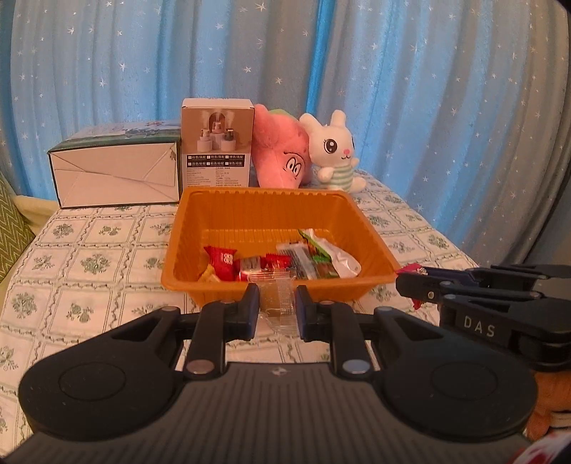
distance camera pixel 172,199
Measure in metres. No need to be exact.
Roughly 0.48 m.

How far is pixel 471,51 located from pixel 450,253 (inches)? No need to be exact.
Roughly 26 in.

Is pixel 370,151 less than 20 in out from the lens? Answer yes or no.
No.

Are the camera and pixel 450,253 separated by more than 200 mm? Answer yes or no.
Yes.

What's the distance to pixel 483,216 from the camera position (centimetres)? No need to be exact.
Roughly 93 cm.

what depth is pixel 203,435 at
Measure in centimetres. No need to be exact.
Roughly 4 cm.

